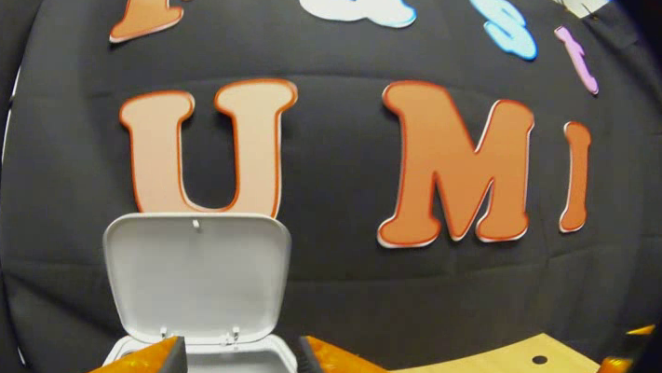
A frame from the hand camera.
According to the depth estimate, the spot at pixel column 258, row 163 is 49 cm from the camera.
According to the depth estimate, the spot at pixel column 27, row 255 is 36 cm from the camera.
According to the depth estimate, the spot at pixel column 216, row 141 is 50 cm from the camera.
